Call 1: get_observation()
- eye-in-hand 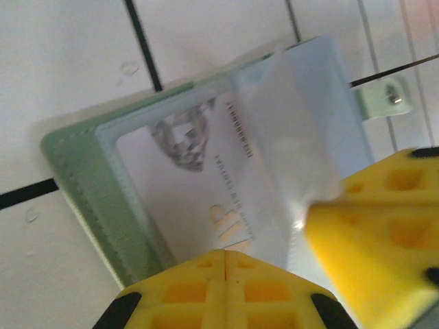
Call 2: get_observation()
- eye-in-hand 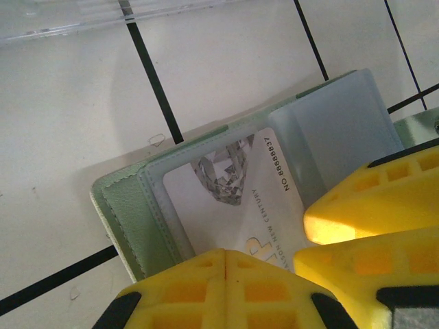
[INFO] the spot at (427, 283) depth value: 61 mm
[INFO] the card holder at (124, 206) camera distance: 89 mm
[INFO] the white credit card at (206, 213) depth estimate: 98 mm
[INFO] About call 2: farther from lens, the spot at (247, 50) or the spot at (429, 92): The spot at (429, 92)
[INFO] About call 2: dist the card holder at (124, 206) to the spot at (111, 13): 72 mm
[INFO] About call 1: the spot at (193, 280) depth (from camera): 71 mm
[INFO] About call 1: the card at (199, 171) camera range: 103 mm
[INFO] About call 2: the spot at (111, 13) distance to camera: 100 mm
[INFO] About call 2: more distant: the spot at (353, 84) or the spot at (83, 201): The spot at (353, 84)
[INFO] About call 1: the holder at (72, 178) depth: 80 mm
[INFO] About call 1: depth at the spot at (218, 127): 111 mm
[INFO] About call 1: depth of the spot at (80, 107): 84 mm
